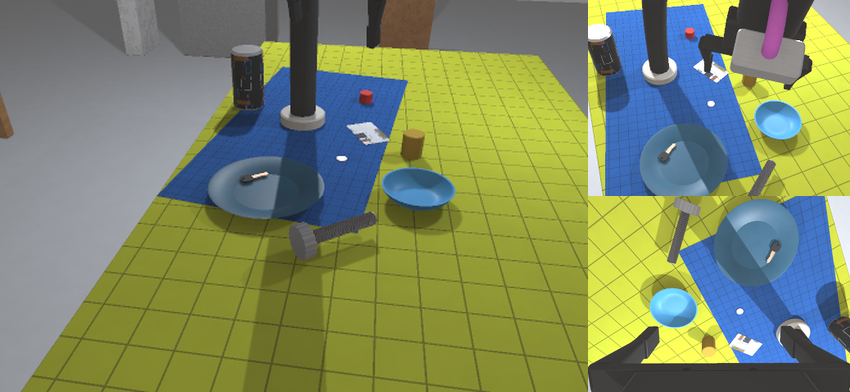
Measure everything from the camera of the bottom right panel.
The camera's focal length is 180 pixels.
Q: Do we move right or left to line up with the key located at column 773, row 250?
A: right
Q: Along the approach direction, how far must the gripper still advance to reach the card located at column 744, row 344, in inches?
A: 13.0 in
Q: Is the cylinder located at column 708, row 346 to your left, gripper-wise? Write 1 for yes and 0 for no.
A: 1
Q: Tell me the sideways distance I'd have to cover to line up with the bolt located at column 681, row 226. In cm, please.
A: 7.2 cm to the left
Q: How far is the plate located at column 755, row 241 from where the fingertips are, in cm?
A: 28.0 cm
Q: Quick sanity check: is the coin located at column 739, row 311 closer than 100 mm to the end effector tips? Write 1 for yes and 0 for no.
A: 0
